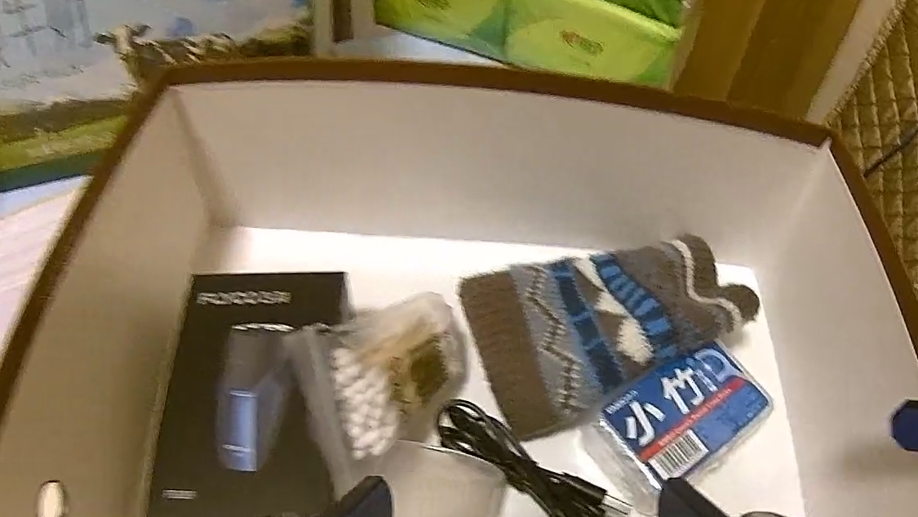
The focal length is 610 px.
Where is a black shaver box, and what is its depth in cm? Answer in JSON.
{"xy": [250, 394], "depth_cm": 22.9}
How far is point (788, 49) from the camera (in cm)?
69.4
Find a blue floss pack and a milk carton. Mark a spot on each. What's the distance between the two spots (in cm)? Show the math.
Blue floss pack: at (687, 414), depth: about 27.0 cm
Milk carton: at (112, 26), depth: about 25.9 cm
Difference in the image plane: about 38.4 cm
Depth difference = 27.0 - 25.9 = 1.1 cm
Total distance = sqrt(difference in the image plane^2 + depth difference^2) = sqrt(38.4^2 + 1.1^2) = 38.4 cm
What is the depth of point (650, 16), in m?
0.371
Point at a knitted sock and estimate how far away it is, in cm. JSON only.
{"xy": [585, 328], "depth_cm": 29.0}
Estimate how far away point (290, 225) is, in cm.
33.0
